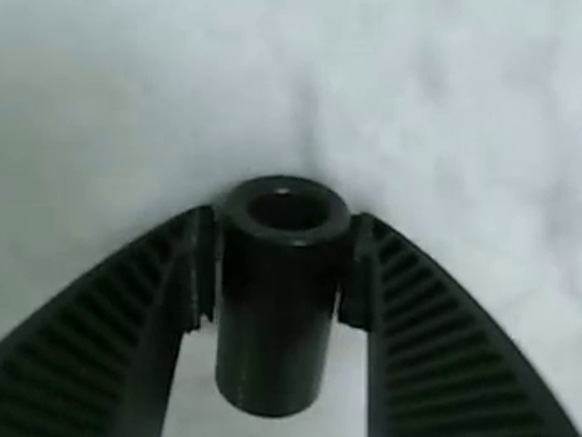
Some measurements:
Operator: I'm about to grab the black sleeve. How wide is it?
Robot: 1.9 cm
Operator: From where this photo was taken, how far away is the black sleeve?
Robot: 12.2 cm
